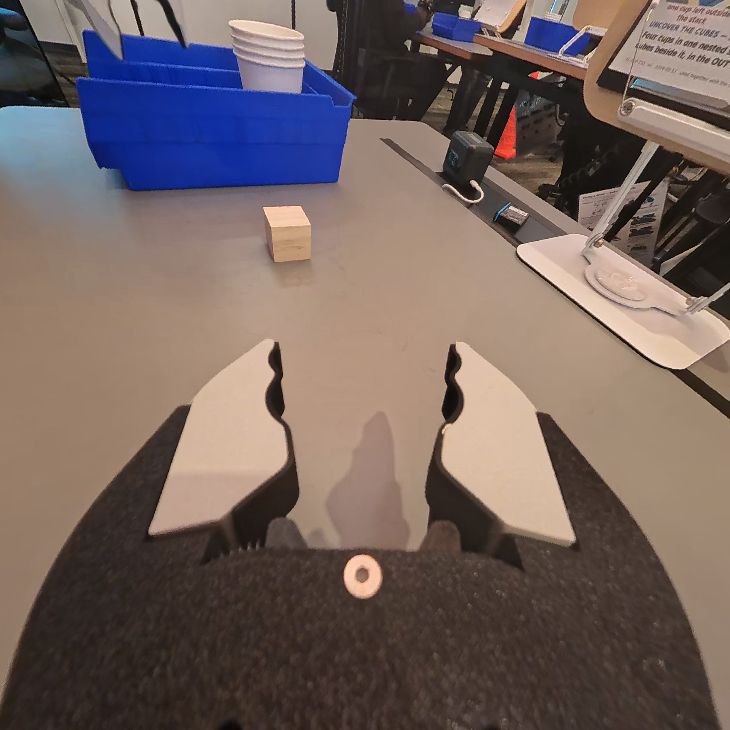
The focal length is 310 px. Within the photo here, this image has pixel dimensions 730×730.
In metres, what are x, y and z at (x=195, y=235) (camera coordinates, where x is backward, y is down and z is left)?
(-0.326, -0.138, 0.181)

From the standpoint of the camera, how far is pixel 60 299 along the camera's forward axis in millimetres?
247

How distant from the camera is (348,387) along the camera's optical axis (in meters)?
0.237

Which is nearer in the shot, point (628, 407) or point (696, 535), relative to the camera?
point (696, 535)

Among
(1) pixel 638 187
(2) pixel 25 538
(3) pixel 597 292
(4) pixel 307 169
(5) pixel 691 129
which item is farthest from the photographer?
(1) pixel 638 187

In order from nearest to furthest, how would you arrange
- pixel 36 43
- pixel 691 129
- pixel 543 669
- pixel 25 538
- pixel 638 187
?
pixel 543 669 < pixel 25 538 < pixel 691 129 < pixel 638 187 < pixel 36 43

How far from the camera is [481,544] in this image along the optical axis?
0.214ft

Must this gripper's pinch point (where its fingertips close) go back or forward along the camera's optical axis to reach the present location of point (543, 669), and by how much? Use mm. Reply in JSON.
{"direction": "back", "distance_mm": 103}

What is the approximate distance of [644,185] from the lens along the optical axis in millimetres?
1203

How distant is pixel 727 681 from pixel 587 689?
0.772ft

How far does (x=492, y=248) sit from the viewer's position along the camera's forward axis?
1.330 ft

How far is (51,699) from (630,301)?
0.488 m

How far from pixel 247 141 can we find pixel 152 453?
417 mm

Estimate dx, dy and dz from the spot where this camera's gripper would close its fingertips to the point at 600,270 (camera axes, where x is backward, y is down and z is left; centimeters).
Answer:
(-24.6, -11.1, -30.0)

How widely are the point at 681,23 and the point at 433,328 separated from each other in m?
0.326

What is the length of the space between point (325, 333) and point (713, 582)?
307mm

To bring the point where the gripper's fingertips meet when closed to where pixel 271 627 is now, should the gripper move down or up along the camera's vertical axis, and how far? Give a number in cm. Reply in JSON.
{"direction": "down", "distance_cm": 4.6}

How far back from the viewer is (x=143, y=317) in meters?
0.248

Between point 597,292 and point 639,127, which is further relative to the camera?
point 597,292

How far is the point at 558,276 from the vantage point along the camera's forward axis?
1.239 feet

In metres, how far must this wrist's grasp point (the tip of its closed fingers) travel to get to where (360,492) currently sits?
0.100

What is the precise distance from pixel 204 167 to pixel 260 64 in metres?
0.146

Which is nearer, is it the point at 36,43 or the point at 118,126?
the point at 118,126

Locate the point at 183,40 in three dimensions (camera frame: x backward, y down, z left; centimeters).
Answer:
(-33.8, -35.8, 20.0)

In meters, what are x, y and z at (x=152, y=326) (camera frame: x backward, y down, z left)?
(-0.244, -0.031, 0.169)

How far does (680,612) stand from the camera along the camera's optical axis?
1.94 inches

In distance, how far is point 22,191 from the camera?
1.076ft
